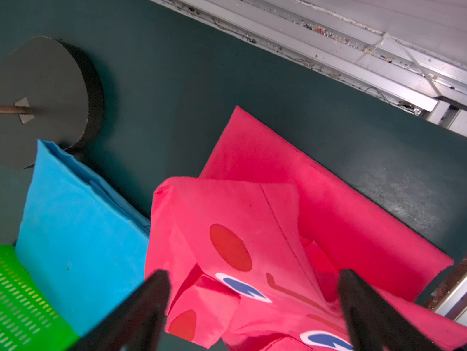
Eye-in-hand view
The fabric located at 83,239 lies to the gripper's left.
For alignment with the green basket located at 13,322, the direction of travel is left.
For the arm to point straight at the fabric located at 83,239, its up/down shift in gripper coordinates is 3.9 inches down.
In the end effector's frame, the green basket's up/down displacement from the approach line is 7.6 inches down.
